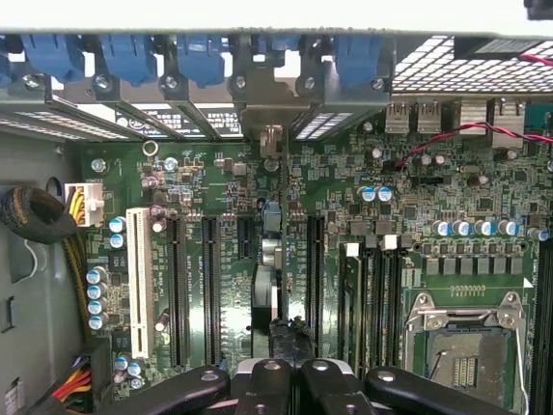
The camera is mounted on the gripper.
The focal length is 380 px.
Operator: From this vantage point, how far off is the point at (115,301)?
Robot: About 22.2 cm from the camera.
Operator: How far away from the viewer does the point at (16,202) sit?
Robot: It's about 15.8 cm away.
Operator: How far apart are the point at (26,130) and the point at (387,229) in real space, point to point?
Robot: The distance is about 19.3 cm.
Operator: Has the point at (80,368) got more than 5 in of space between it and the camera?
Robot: Yes
